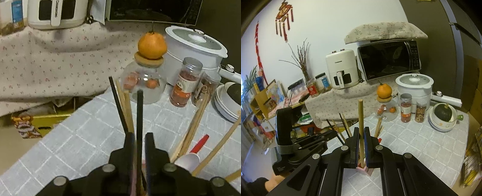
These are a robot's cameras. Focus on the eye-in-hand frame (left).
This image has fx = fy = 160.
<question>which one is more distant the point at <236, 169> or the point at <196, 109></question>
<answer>The point at <196, 109></answer>
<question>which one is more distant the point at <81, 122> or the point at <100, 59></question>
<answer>The point at <100, 59></answer>
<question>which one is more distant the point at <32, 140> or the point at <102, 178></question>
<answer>The point at <32, 140></answer>
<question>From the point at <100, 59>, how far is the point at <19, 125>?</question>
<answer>43.4 cm</answer>
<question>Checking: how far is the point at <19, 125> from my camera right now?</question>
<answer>53.5 cm</answer>
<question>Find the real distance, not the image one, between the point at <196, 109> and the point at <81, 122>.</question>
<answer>35.5 cm</answer>
